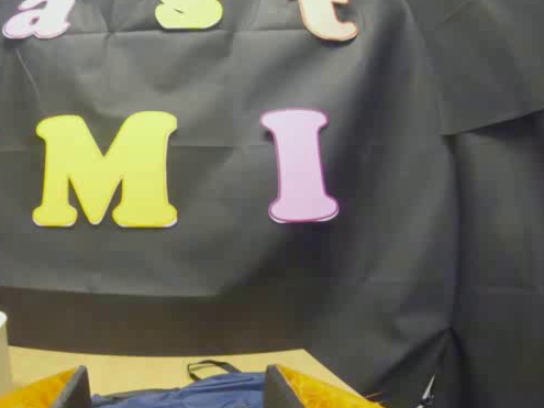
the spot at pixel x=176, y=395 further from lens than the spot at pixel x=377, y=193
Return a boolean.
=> false
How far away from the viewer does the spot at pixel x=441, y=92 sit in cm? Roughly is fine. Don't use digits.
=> ninety-four centimetres
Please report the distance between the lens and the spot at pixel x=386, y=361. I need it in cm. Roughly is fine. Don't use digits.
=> eighty-four centimetres
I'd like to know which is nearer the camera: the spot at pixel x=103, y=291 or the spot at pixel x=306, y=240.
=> the spot at pixel x=103, y=291
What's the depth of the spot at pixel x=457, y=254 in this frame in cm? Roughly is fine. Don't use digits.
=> ninety centimetres
